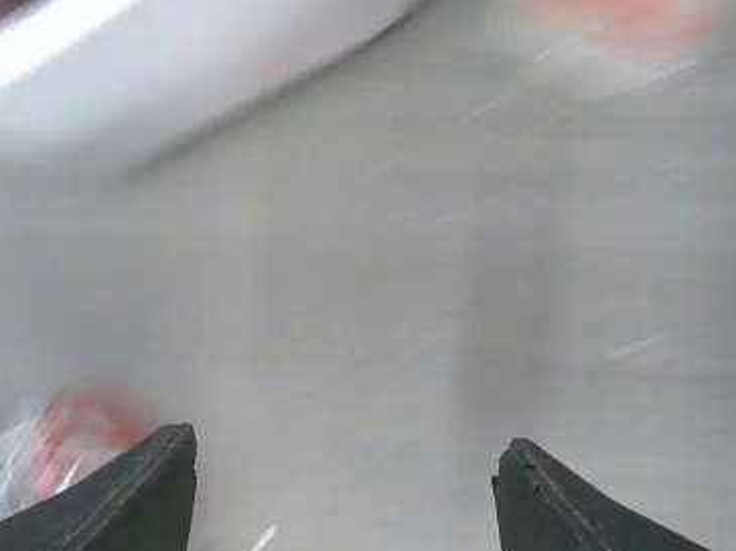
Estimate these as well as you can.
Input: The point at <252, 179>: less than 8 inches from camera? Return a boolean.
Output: False
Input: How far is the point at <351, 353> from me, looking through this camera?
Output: 12.8 inches
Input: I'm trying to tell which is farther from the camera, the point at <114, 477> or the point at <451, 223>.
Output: The point at <451, 223>
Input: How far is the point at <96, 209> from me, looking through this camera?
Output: 14.8 inches
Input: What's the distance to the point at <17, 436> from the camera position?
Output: 14.9 inches
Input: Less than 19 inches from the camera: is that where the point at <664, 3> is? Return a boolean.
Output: True
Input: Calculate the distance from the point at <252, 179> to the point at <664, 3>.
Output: 6.8 inches
